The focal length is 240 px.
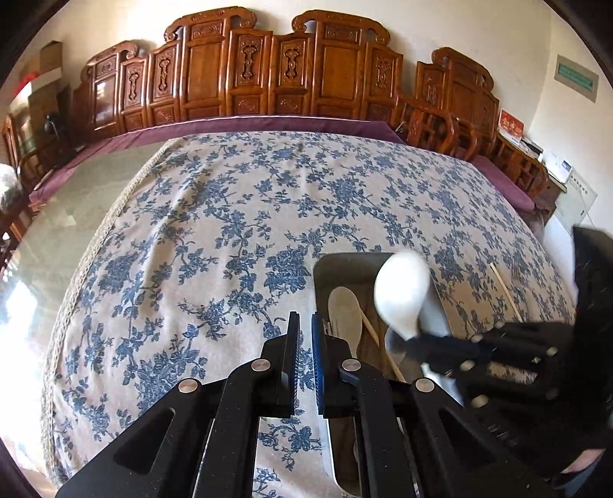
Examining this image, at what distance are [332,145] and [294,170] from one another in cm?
17.2

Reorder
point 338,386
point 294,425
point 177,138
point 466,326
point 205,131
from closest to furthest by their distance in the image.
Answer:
point 338,386 → point 294,425 → point 466,326 → point 177,138 → point 205,131

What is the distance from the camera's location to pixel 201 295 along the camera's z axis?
23.7 centimetres

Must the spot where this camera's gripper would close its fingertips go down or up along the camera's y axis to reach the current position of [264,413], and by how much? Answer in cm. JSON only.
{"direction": "down", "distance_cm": 1.7}

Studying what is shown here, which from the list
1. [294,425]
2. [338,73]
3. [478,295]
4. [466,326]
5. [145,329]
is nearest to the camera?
[294,425]

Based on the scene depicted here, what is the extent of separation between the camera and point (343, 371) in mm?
76

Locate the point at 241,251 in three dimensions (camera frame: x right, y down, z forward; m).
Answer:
(-0.080, -0.011, 0.283)

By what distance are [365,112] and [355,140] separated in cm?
71.0

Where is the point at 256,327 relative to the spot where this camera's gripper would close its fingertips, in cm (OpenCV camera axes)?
(-4.8, 3.1, 9.1)

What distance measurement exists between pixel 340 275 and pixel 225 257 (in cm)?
13.8

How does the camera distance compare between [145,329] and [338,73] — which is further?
[338,73]

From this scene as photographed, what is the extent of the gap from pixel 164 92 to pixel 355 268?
139.7 cm

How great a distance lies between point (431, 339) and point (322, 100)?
4.087 feet

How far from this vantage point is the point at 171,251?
272mm

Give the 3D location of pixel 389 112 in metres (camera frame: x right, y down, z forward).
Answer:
(0.461, -0.821, 1.056)

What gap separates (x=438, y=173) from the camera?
512 mm

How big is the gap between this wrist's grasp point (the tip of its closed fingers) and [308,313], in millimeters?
108

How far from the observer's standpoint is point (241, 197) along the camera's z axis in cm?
35.6

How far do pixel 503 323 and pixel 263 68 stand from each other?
132.1cm

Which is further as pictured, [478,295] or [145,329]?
[478,295]

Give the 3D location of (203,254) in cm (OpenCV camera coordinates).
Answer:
(-12.8, -0.8, 27.4)

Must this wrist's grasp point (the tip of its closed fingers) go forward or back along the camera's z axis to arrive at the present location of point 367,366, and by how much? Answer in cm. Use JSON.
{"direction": "back", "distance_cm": 5.3}

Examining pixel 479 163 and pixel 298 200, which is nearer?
pixel 298 200

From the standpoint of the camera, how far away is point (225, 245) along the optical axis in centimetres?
28.7

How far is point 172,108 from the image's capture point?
93.9cm

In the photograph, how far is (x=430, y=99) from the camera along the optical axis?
0.998m

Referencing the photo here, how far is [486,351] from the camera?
11.2cm
